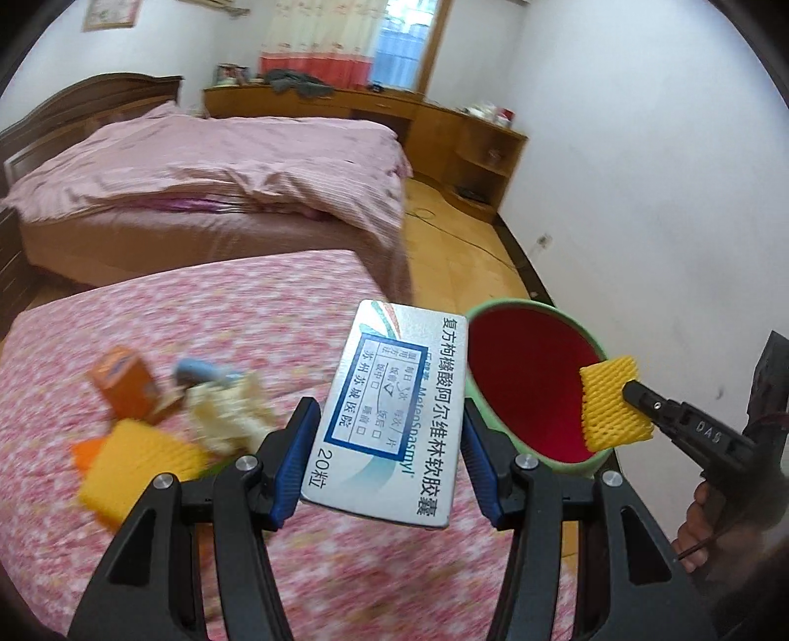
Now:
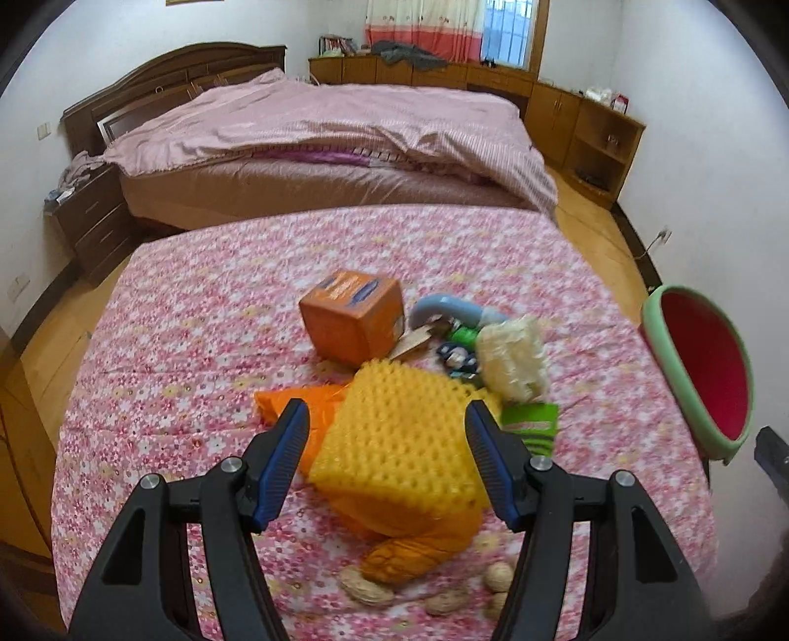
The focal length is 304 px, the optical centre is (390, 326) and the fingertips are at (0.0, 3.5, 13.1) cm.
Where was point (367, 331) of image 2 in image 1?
[119, 397]
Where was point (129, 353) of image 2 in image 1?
[11, 414]
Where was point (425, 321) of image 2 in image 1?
[181, 381]
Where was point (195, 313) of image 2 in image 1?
[47, 380]
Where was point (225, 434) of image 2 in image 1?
[62, 475]
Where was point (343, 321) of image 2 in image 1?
[103, 390]
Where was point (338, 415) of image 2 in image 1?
[97, 459]
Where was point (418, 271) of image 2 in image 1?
[194, 332]
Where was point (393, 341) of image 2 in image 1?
[147, 402]
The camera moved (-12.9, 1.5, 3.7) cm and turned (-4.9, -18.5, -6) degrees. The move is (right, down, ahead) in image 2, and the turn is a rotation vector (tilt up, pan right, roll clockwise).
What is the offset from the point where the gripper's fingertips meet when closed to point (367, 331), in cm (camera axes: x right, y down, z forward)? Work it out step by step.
Match in image 1: (119, 397)
Lens distortion: too large to triangulate
Depth ≈ 17.0 cm
Right of the camera = (x − centre x) × depth ÷ focal length = (367 − 390) × 17.0 ÷ 304 = -1.3 cm
Down from the camera = (y − centre y) × depth ÷ focal length = (331 − 326) × 17.0 ÷ 304 = 0.3 cm
Offset = (right, down, depth) − fingertips = (-1.3, 0.3, 17.0) − (0.0, 3.5, 13.1) = (-1.3, -3.2, 3.9) cm
Between the fingers? no
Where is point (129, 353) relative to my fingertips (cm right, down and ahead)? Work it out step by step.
Match in image 1: (11, 414)
Lens distortion: too large to triangulate
Depth ≈ 19.4 cm
Right of the camera ≈ -23.1 cm
Down from the camera ≈ 2.4 cm
Offset = (right, down, depth) − fingertips = (-23.1, 2.4, 19.4) − (0.0, 3.5, 13.1) = (-23.1, -1.1, 6.3) cm
Between the fingers? no
